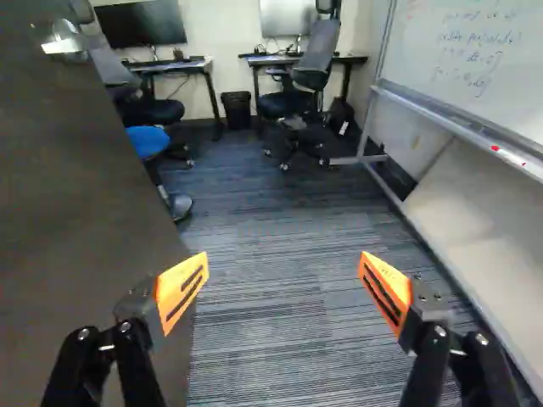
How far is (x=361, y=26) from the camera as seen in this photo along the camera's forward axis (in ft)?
6.925

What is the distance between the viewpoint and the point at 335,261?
1.146 m

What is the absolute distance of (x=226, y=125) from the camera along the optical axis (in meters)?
2.794

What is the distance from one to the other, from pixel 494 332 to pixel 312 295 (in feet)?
2.492

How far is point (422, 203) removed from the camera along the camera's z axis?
1.257 meters

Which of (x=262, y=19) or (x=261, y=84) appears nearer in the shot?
(x=262, y=19)

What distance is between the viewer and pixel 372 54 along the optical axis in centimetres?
197.1

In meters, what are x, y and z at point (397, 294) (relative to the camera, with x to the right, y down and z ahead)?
(0.073, 0.052, 0.125)

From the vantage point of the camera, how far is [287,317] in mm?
932

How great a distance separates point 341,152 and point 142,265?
2015mm

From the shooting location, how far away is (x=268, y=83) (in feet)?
8.395

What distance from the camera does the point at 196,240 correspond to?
1281mm

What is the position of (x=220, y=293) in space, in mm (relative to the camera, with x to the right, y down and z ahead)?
(-300, 417, 1020)

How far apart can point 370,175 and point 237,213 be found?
1.195 meters

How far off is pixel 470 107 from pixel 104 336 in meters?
1.208

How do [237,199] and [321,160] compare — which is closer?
[237,199]

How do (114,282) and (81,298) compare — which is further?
(114,282)
